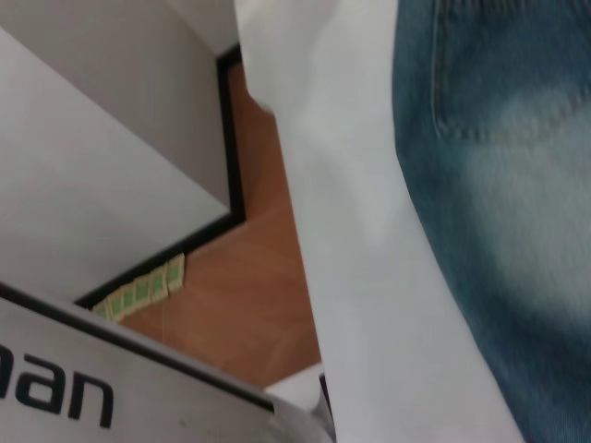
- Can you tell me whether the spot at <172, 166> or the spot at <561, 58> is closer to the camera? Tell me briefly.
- Looks like the spot at <561, 58>.
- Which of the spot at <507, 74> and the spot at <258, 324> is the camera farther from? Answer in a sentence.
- The spot at <258, 324> is the farther one.
